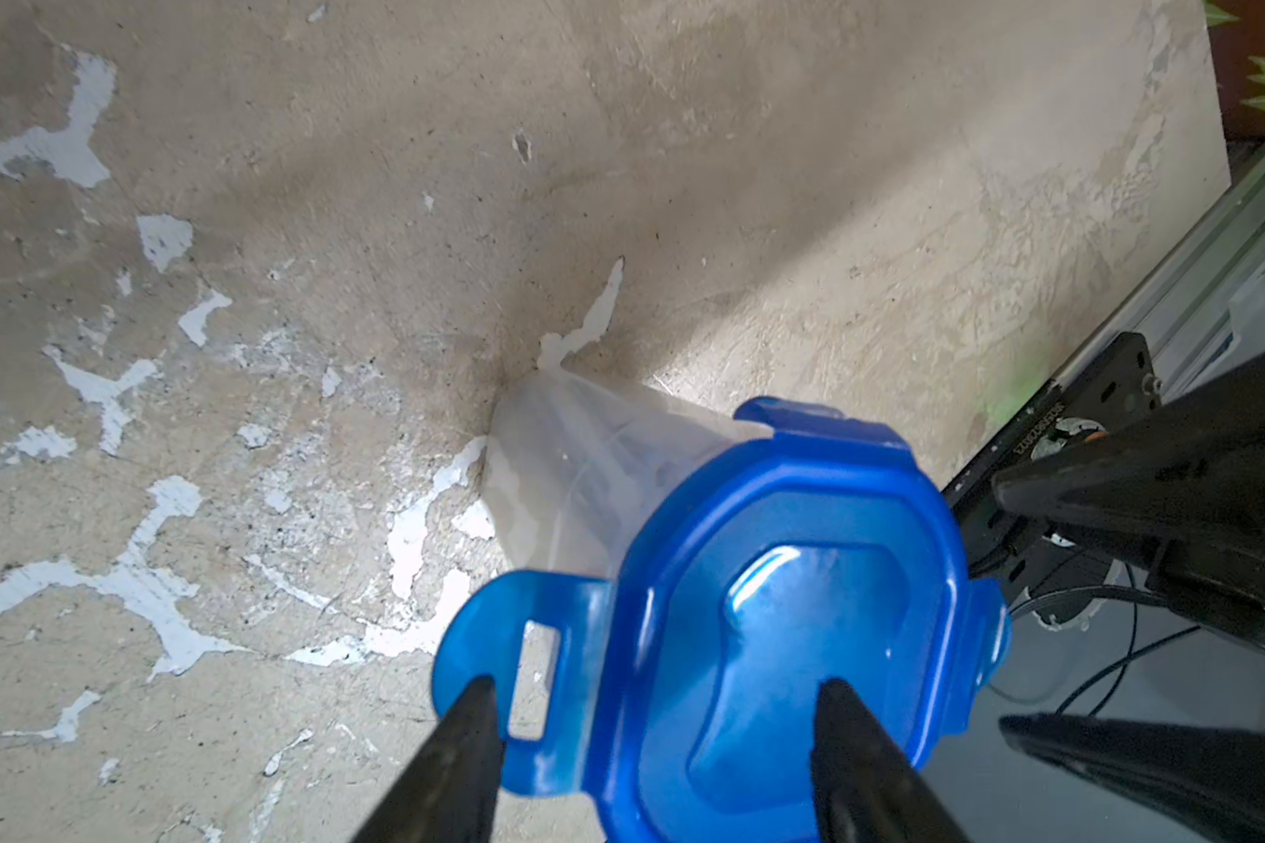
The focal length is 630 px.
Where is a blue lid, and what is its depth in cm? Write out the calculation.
Pixel: (796, 565)
Edge pixels: (563, 791), (952, 518)
Apparent size = sqrt((952 - 563)^2 + (791 - 518)^2) = 475 px
Actual size: about 8.7 cm
Depth = focal length * actual size / apparent size = 630 * 8.7 / 475 = 11.5 cm
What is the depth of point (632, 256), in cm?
24.9
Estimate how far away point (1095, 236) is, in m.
0.376
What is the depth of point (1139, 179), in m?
0.388
